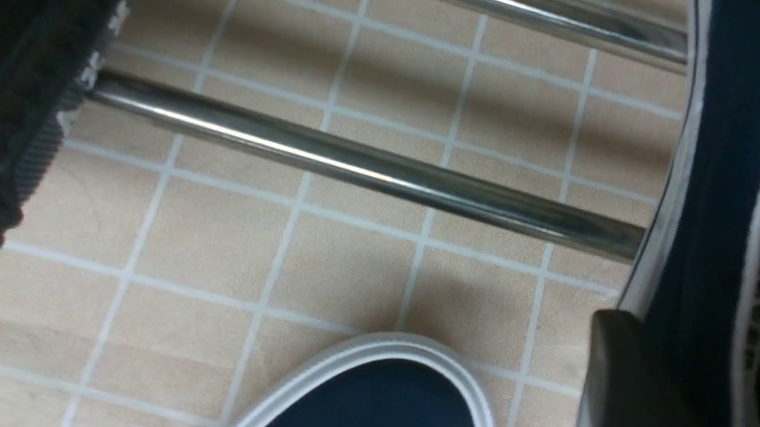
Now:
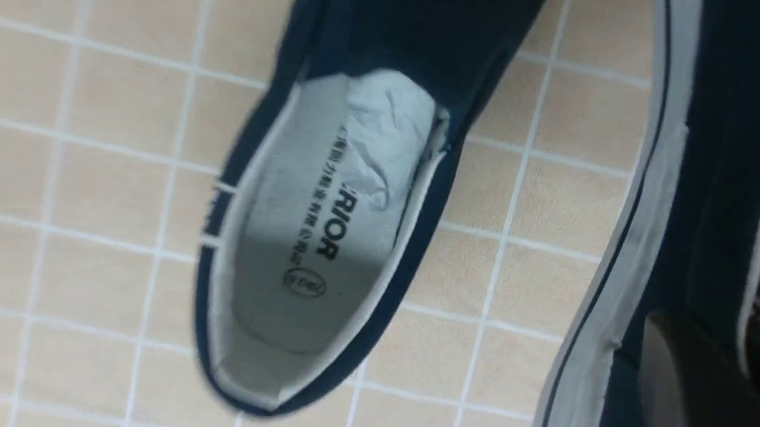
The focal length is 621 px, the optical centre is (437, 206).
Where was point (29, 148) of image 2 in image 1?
out of view
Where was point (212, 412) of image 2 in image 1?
out of view
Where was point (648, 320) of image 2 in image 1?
on the gripper
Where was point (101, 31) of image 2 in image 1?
out of view
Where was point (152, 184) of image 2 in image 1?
out of view
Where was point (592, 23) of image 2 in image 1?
out of view
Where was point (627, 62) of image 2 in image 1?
out of view
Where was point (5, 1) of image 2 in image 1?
out of view
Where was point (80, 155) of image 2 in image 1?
out of view
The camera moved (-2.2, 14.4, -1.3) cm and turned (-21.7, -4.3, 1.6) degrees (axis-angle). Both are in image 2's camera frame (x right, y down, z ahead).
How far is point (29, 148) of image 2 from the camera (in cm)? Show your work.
In image 1: out of view, so can't triangulate
Depth: about 24.3 cm
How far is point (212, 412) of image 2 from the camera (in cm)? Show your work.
In image 1: out of view, so can't triangulate
Depth: about 26.4 cm
